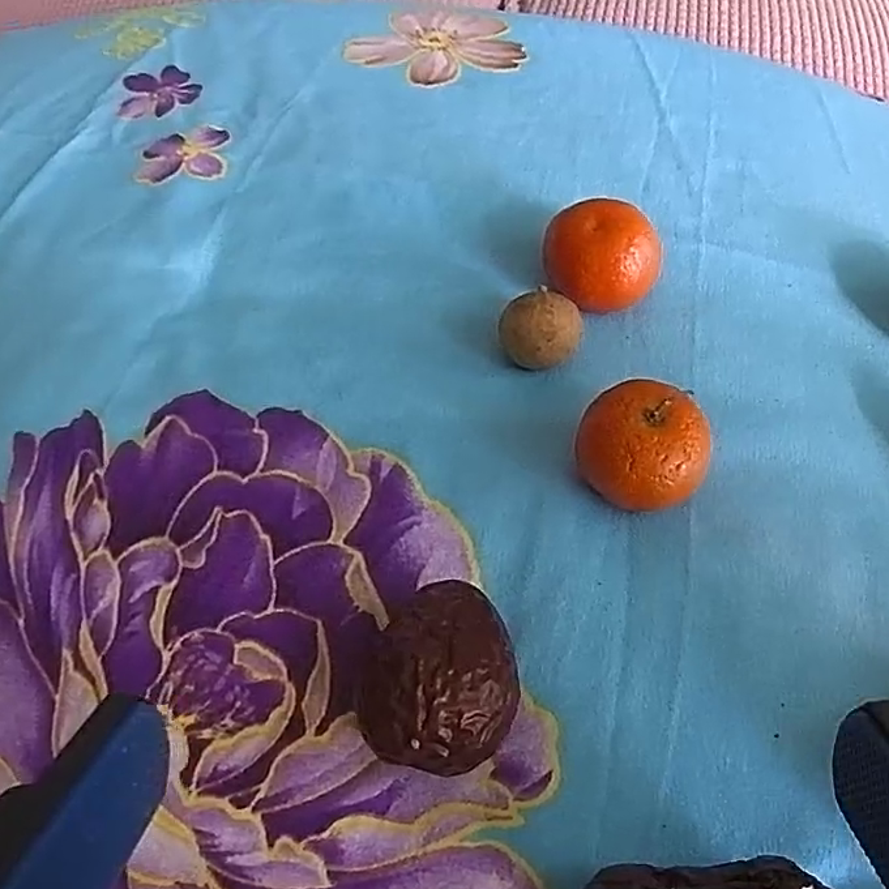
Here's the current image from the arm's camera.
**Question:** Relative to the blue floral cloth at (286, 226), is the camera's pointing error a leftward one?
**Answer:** no

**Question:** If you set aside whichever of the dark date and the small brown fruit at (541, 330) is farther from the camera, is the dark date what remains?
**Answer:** yes

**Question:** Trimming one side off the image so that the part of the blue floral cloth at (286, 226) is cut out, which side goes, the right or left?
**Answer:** left

